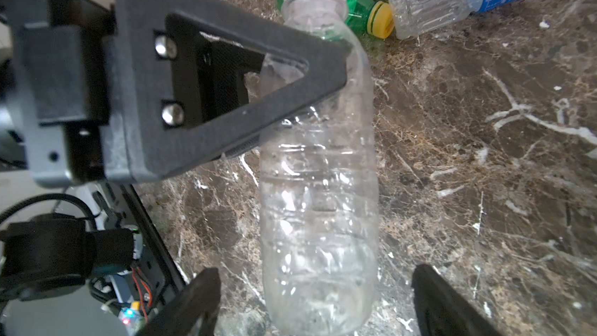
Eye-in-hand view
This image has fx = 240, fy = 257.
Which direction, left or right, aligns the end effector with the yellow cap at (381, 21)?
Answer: Right, that's it.
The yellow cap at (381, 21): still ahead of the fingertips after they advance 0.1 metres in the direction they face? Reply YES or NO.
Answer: YES
